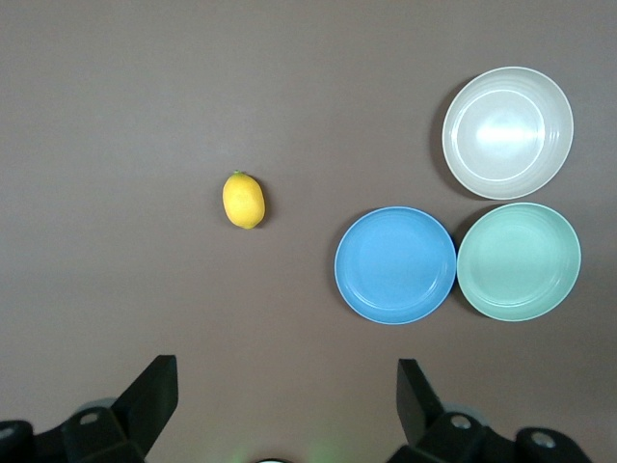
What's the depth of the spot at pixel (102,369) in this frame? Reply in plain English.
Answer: The distance from the camera to the spot at pixel (102,369) comes out to 68.8 centimetres.
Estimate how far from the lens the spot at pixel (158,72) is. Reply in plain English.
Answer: The depth of the spot at pixel (158,72) is 59.7 centimetres.
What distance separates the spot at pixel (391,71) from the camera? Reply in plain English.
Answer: The estimated depth of the spot at pixel (391,71) from the camera is 58.2 centimetres.
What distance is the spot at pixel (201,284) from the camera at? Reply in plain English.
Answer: The spot at pixel (201,284) has a depth from the camera of 65.3 centimetres.
